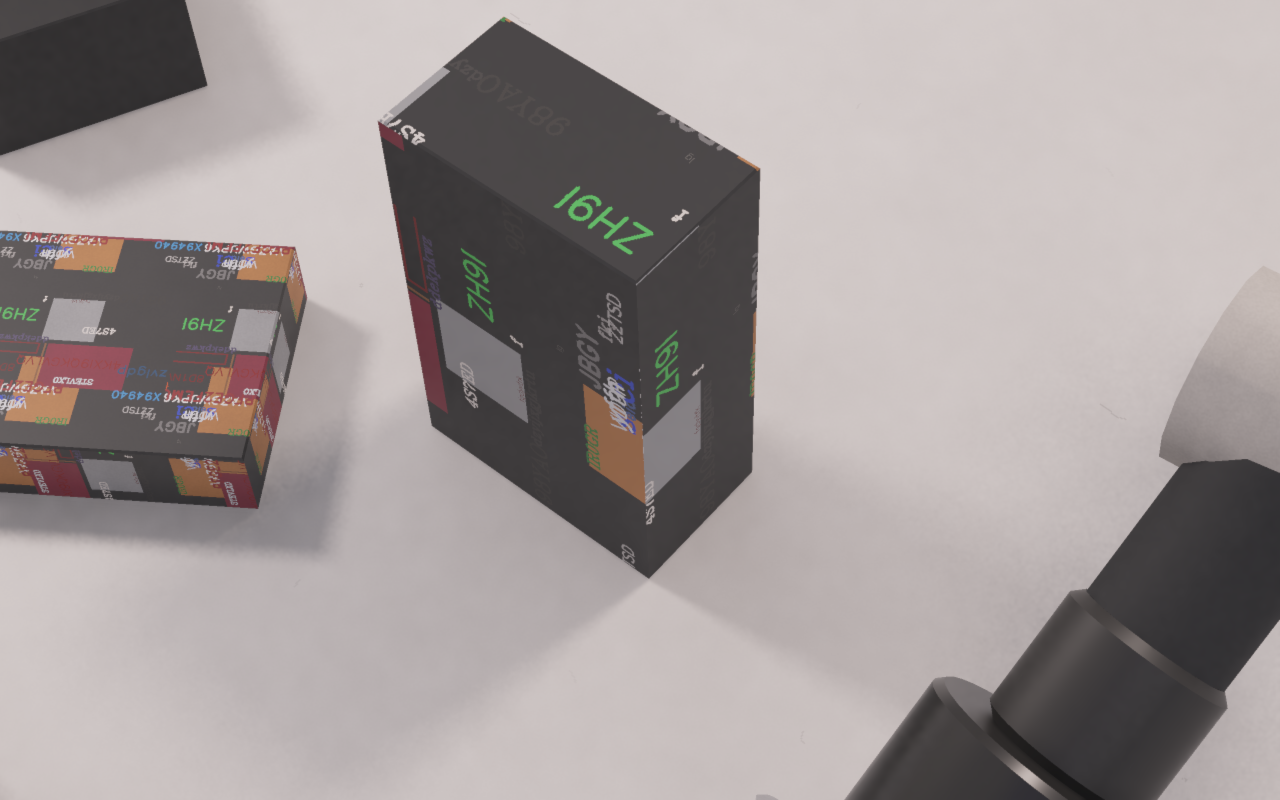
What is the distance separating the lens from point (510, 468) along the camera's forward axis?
2.608ft

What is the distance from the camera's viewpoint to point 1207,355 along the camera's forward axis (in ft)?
1.758

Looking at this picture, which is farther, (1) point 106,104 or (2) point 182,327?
(1) point 106,104

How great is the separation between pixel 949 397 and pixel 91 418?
315mm

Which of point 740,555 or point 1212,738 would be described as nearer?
point 1212,738

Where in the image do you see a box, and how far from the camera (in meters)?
(579,289), 0.669 meters

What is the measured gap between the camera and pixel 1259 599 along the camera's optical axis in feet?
1.769

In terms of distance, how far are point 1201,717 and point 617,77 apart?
18.13 inches

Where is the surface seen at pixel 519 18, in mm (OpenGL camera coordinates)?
(-52, 165, -946)

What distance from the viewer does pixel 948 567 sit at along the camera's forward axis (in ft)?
2.550

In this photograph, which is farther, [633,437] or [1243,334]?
[633,437]

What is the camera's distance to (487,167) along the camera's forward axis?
0.671 m

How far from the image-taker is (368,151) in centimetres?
90.2

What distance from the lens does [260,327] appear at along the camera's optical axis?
80.8 centimetres

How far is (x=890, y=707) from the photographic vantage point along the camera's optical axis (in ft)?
2.445

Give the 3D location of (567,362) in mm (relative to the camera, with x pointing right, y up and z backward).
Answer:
(-23, 12, -707)

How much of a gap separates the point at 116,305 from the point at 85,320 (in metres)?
0.013

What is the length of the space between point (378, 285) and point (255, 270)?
56 mm
